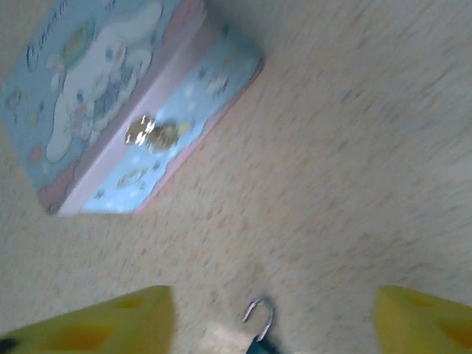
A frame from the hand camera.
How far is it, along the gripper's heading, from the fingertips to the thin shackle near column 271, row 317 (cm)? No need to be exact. 9
